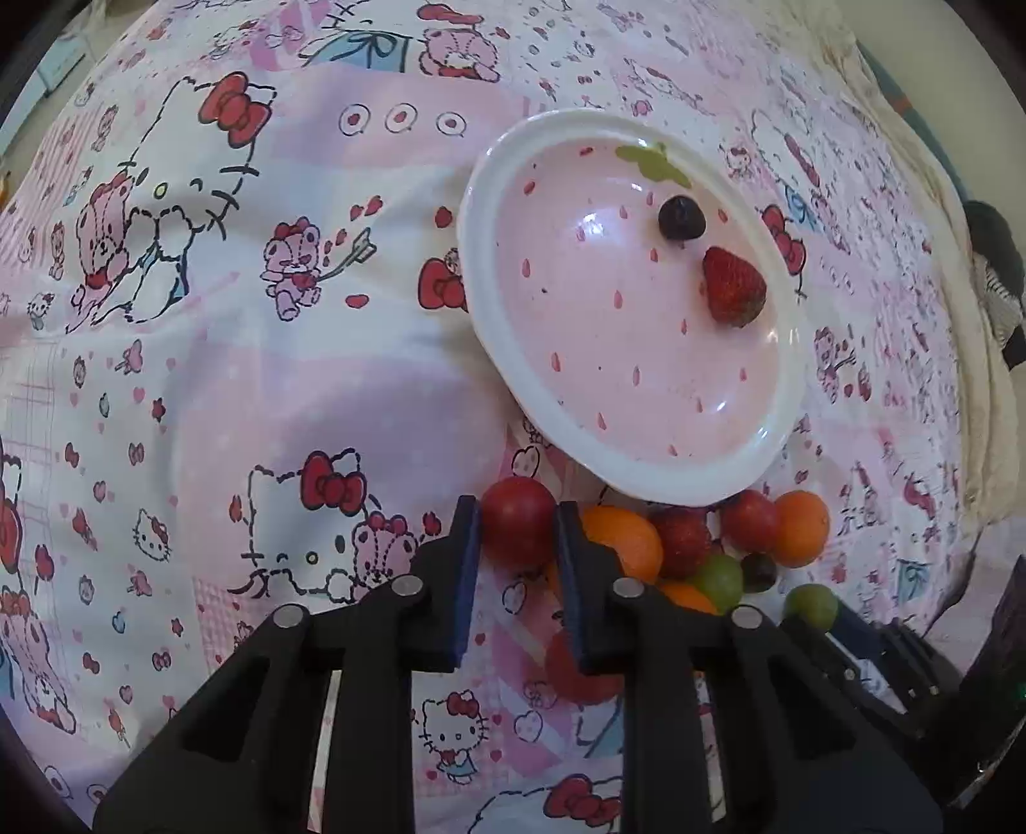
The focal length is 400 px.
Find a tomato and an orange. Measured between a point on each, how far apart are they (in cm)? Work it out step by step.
Tomato: at (518, 508), depth: about 12.2 cm
Orange: at (803, 531), depth: about 16.0 cm
Offset in the image plane: about 15.3 cm
Depth offset = 16.0 - 12.2 = 3.8 cm
Straight-line distance = sqrt(offset in the image plane^2 + depth offset^2) = sqrt(15.3^2 + 3.8^2) = 15.8 cm
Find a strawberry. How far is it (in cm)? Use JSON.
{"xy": [735, 288], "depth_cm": 17.4}
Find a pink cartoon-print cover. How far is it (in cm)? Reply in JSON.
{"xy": [251, 392], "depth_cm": 10.6}
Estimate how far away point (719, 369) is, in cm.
19.2
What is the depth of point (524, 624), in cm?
13.7
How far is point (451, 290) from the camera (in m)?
0.14
